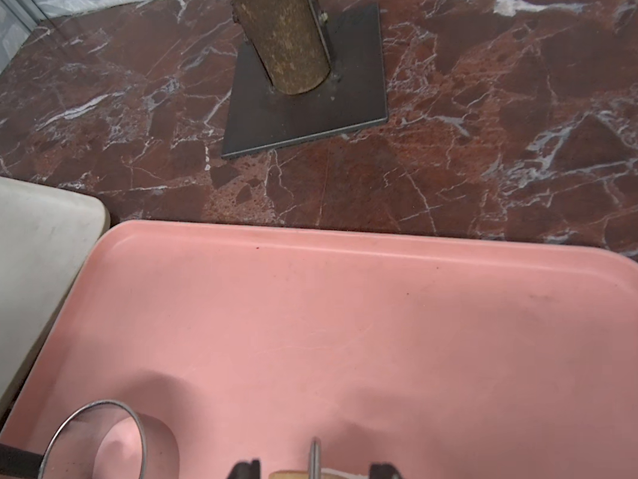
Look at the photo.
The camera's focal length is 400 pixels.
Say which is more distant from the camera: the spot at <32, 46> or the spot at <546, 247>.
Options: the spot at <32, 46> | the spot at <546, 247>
the spot at <32, 46>
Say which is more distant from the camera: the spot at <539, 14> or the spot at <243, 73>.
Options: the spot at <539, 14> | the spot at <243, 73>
the spot at <243, 73>
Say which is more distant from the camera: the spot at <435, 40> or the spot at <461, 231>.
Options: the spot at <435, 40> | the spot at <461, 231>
the spot at <435, 40>
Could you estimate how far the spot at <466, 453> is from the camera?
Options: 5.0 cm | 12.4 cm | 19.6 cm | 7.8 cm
19.6 cm
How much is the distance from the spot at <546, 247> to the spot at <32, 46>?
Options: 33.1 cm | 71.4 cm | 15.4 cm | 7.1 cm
71.4 cm
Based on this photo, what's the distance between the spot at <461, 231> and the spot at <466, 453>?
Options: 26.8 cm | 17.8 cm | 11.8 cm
11.8 cm
